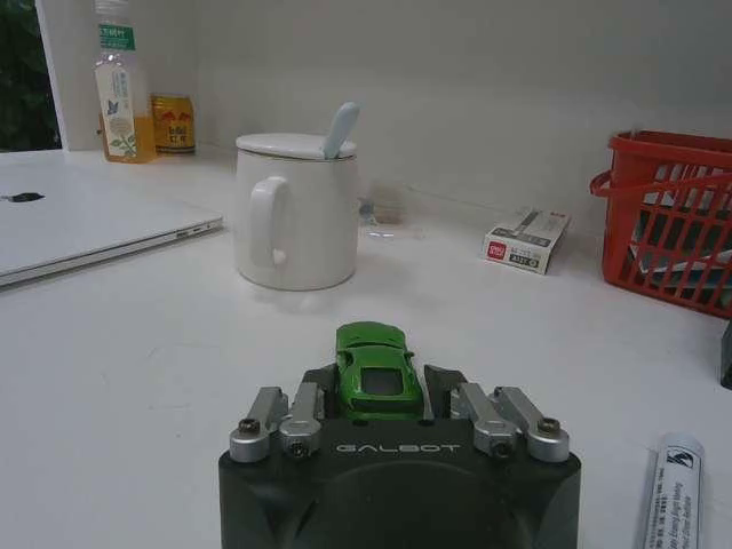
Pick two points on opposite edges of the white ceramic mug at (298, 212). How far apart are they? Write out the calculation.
Physical size ≈ 8.2 cm
Opposite edges: (236, 212), (357, 212)
Apparent size = 357 - 236 = 121 px
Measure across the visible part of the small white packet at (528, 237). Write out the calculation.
Physical size ≈ 5.7 cm
Opposite edges: (493, 227), (555, 245)
Apparent size = √((555 - 493)² + (245 - 227)²) = 65 px
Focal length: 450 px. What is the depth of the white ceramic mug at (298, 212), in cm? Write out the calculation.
Distance from the camera = focal length × physical size / apparent size = 450 × 8.2 / 121 = 30.5 cm
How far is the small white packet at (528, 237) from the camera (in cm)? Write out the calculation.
Distance from the camera = focal length × physical size / apparent size = 450 × 5.7 / 65 = 39.5 cm
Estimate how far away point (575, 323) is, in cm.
29.7
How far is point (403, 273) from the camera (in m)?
0.348
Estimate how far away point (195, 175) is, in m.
0.587
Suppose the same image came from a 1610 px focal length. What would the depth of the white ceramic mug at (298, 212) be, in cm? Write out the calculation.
Distance from the camera = focal length × physical size / apparent size = 1610 × 8.2 / 121 = 109.1 cm
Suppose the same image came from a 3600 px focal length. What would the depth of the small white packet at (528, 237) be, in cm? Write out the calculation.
Distance from the camera = focal length × physical size / apparent size = 3600 × 5.7 / 65 = 315.7 cm
